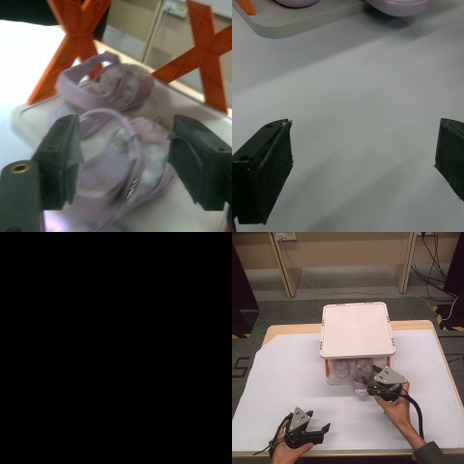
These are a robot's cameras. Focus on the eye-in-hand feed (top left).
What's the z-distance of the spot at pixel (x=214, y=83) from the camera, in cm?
around 34 centimetres
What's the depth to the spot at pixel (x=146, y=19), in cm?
around 160 centimetres
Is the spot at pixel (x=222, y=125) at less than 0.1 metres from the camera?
no
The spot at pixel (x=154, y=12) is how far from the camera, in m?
around 1.54 metres
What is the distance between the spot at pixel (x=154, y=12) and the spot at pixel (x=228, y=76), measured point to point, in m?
around 0.69 metres
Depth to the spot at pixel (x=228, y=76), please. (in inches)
around 58 inches
